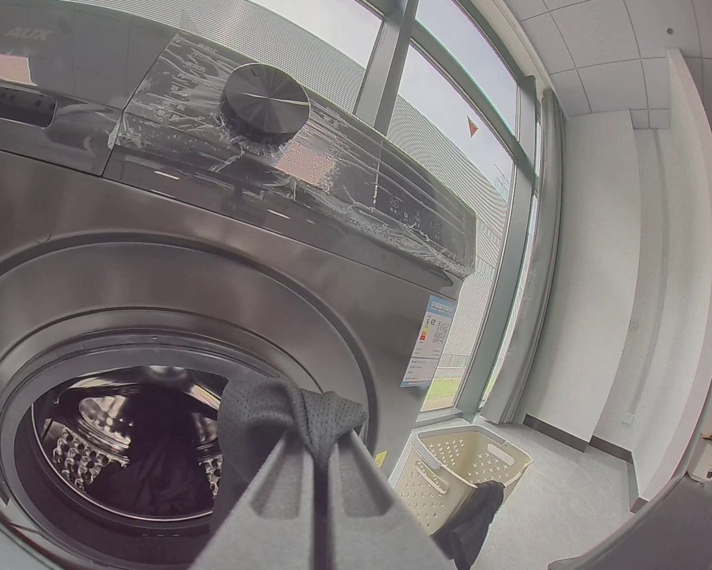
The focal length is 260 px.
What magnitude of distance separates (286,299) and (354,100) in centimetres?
107.2

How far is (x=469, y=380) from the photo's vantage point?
69.00 inches

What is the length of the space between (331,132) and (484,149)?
5.819 ft

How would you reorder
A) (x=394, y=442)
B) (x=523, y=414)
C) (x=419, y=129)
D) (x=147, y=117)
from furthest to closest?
(x=523, y=414) → (x=419, y=129) → (x=394, y=442) → (x=147, y=117)

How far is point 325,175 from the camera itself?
0.180 metres

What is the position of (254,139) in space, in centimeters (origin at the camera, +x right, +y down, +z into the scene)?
(-6.2, -9.3, 14.4)

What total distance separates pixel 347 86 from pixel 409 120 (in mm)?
326

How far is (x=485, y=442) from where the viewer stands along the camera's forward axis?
801 mm

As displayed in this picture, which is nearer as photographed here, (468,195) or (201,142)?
(201,142)

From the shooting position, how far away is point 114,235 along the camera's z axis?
0.112m

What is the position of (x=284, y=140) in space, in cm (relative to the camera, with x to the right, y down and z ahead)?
(-4.5, -9.6, 15.4)

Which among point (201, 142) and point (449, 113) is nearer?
point (201, 142)

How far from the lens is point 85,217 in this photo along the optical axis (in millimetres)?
98

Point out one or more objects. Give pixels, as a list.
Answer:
- open drum [122, 457]

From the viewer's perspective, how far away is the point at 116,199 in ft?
0.351

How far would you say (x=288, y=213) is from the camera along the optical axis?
0.171 m

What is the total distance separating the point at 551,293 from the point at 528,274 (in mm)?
285

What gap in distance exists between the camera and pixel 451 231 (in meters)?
0.288
